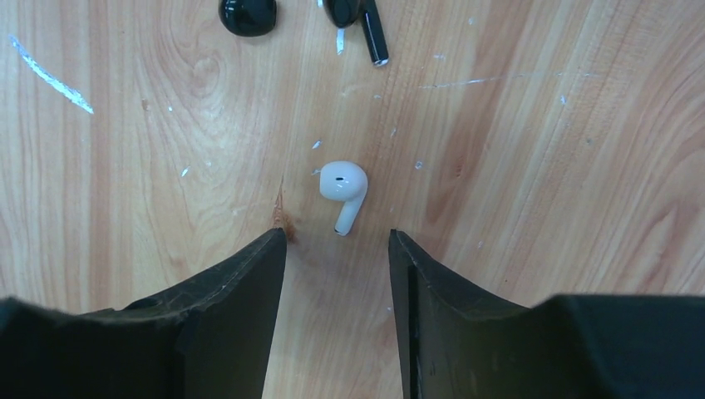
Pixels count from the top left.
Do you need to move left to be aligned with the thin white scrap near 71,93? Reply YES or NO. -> YES
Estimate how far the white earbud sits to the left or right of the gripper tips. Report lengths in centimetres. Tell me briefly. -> Best guess: 0.4 cm right.
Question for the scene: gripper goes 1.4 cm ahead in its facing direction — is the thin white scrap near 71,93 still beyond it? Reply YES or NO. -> YES
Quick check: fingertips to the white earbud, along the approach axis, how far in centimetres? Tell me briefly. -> Estimated 1.1 cm.
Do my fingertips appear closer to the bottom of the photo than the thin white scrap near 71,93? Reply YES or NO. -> YES.
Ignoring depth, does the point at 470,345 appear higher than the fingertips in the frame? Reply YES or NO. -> NO.
